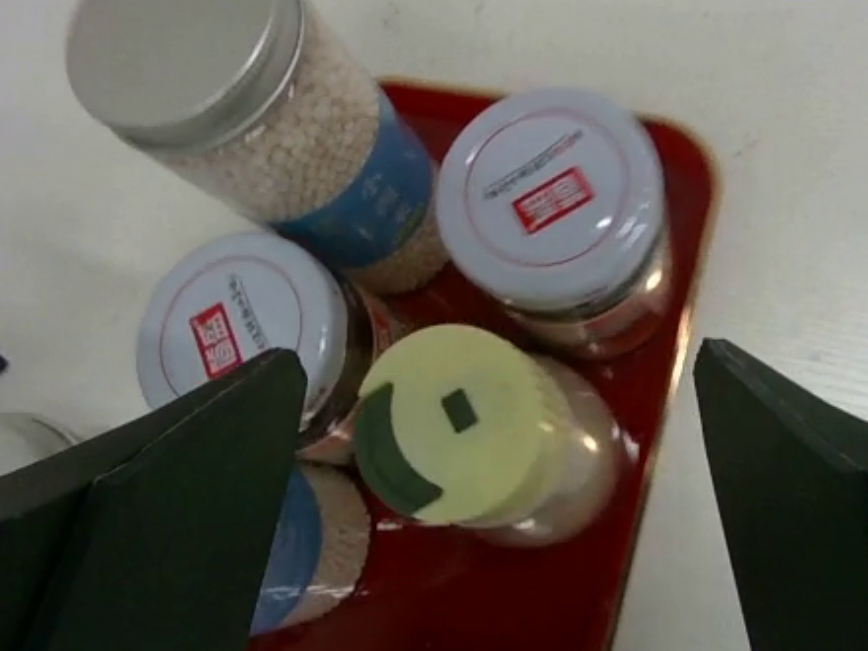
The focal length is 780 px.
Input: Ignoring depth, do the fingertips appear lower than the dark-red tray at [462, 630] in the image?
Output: no
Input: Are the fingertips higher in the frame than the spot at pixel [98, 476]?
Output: yes
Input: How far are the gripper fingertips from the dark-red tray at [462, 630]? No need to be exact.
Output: 163 mm
